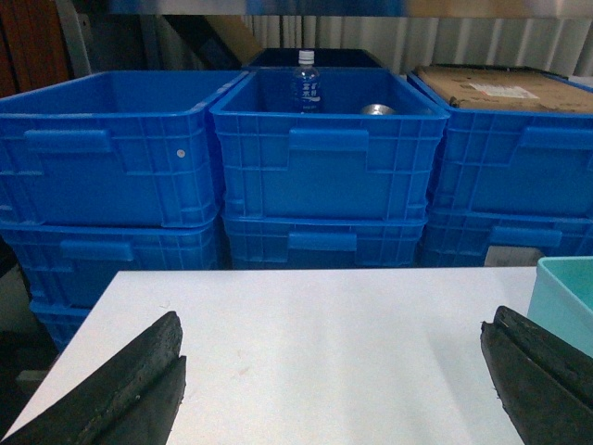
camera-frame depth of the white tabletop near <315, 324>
From where the picture was taken, the white tabletop near <315, 324> is about 45.2cm away.
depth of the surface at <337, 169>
From where the picture was taken, the surface at <337, 169> is about 51.9cm away.
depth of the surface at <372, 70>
From where the picture was taken, the surface at <372, 70> is about 83.8cm away.
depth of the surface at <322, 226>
From where the picture was taken, the surface at <322, 226> is about 56.4cm away.
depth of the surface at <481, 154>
From where the picture was taken, the surface at <481, 154> is about 54.3cm away.
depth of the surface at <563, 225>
From where the picture was taken, the surface at <563, 225> is about 58.3cm away.
